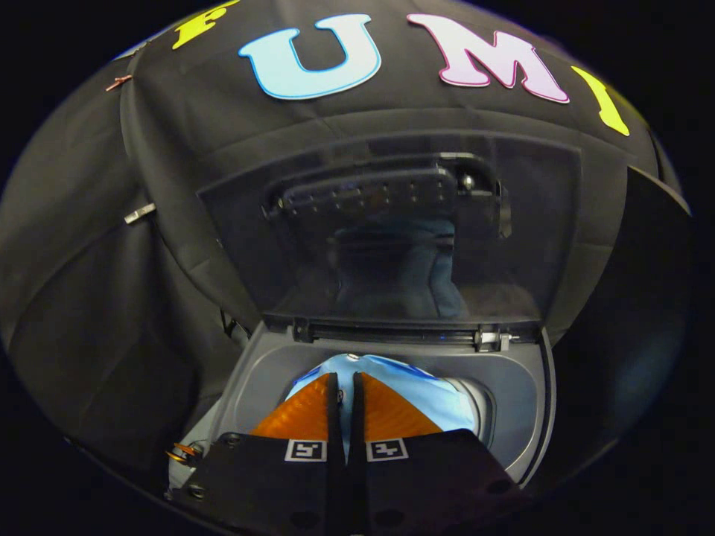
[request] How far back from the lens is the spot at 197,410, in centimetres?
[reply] roughly 75.0 cm
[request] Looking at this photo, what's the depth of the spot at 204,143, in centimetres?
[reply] roughly 46.4 cm
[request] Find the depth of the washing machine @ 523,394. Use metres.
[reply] roughly 0.184 m
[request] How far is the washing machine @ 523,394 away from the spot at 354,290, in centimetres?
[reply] roughly 23.9 cm
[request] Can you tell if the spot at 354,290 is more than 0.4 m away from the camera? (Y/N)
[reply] N
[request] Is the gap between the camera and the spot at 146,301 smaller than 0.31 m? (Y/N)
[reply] N
